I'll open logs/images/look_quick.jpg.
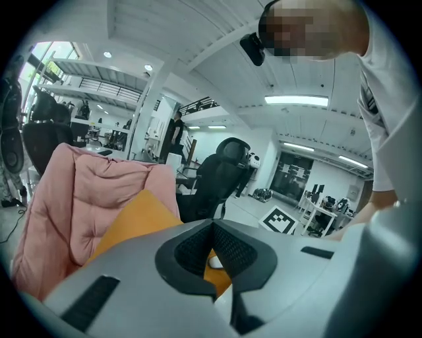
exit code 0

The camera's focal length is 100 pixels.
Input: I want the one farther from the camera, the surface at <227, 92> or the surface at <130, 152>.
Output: The surface at <227, 92>
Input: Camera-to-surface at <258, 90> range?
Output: About 1.84 meters
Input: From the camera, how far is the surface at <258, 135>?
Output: About 3.56 meters
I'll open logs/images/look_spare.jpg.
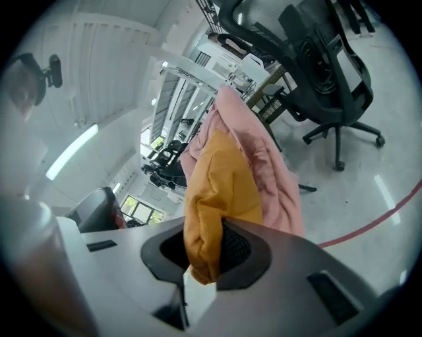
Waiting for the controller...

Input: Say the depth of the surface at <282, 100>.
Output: About 0.43 meters
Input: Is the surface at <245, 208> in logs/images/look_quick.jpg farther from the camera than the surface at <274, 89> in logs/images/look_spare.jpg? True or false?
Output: True
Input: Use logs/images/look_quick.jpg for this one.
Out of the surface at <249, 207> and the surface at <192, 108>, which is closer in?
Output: The surface at <249, 207>
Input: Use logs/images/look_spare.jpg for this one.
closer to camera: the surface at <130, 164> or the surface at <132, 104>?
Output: The surface at <132, 104>
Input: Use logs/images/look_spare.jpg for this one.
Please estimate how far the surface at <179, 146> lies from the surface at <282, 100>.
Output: About 1.11 meters
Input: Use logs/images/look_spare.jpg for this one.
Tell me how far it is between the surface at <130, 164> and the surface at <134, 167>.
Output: About 0.58 meters
